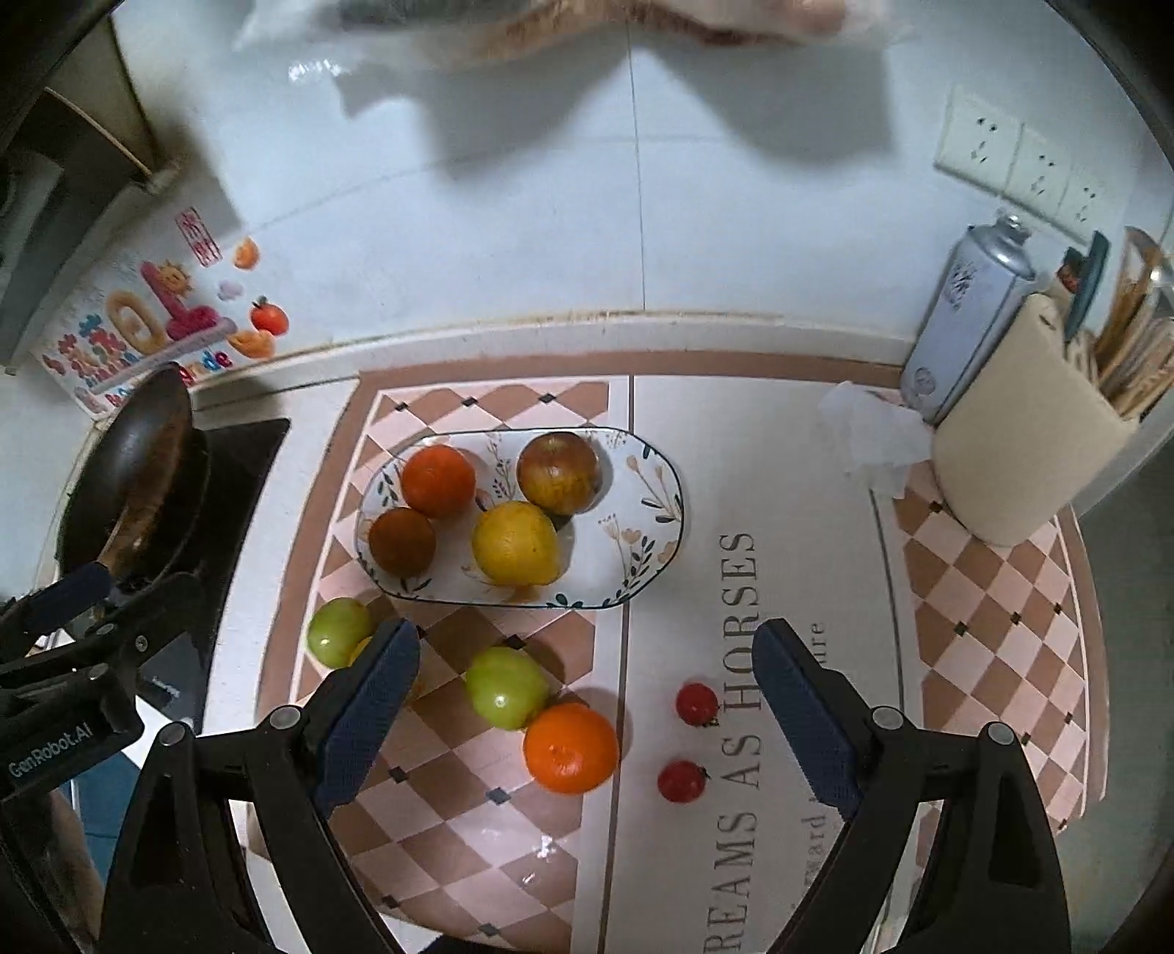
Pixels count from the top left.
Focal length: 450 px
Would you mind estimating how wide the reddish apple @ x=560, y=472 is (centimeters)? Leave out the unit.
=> 6.3
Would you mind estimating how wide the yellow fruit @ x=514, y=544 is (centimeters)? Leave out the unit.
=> 6.1
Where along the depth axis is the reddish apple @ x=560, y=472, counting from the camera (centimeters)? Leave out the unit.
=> 32.3
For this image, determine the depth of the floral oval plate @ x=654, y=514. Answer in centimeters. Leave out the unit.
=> 34.9
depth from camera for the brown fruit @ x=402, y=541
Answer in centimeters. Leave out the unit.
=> 31.8
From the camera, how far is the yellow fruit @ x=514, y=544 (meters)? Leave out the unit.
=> 0.298
